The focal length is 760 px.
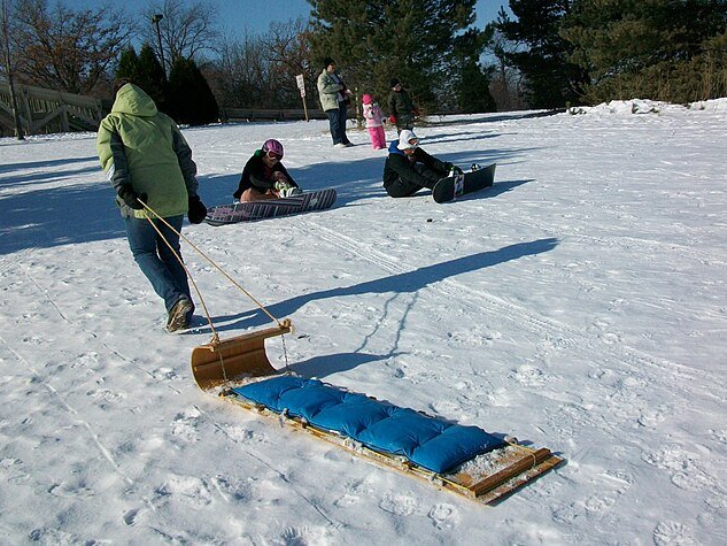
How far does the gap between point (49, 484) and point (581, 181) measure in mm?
8144

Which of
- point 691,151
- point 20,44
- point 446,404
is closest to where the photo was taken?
point 446,404

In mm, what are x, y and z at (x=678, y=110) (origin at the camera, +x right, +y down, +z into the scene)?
(7261, -3737, 17490)

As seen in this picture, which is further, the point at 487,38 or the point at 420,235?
the point at 487,38

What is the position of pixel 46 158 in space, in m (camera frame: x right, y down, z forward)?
(-7.64, -2.77, 18.26)

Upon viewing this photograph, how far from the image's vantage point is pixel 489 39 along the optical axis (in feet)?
75.5

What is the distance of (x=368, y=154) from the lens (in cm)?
1487

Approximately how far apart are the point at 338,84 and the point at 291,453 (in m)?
13.3

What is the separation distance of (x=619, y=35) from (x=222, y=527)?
68.7 ft

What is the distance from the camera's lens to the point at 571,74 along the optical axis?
2988 cm

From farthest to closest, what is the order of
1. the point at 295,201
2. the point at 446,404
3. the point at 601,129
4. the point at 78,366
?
the point at 601,129
the point at 295,201
the point at 78,366
the point at 446,404

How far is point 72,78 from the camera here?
38.9 m

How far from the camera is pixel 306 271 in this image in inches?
267

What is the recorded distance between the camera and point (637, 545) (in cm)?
259

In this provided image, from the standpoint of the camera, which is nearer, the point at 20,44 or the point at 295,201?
the point at 295,201

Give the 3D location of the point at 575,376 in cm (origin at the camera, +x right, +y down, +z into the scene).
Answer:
(114, 56, 408)

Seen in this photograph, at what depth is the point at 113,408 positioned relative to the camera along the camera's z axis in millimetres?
4058

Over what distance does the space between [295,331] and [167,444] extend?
170 centimetres

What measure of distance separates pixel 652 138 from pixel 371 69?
10.7 metres

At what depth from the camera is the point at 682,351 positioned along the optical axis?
431 centimetres

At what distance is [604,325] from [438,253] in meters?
2.45

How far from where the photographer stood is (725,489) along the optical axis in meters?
2.89

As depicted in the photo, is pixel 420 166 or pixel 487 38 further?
pixel 487 38
